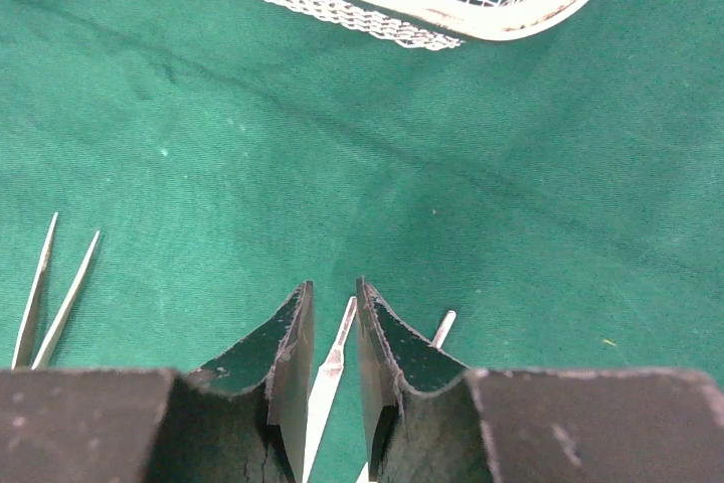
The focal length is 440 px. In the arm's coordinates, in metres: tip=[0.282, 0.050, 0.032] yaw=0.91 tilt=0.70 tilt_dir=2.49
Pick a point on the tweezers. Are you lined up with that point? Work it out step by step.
Tweezers: pixel (25, 342)
Spot straight below the gripper: (335, 274)
Gap right in the image ≈ -0.130 m
Gap up in the image ≈ -0.030 m
Image right, in the arm's axes = (cos(yaw), sin(yaw)) = (cos(0.91), sin(0.91)) = (0.614, 0.790)
Image up, in the arm's axes = (-sin(yaw), cos(yaw)) = (-0.790, 0.614)
Move = gap right · image right + gap up · image up = -0.130 · (0.614, 0.790) + (-0.030) · (-0.790, 0.614) = (-0.056, -0.121) m
Target = tip + move = (0.282, 0.050) + (-0.056, -0.121) = (0.226, -0.071) m
Length of the move = √((-0.056)² + (-0.121)²) = 0.133 m
Lined up (within 0.02 m)? 0.133 ≥ 0.02, so no
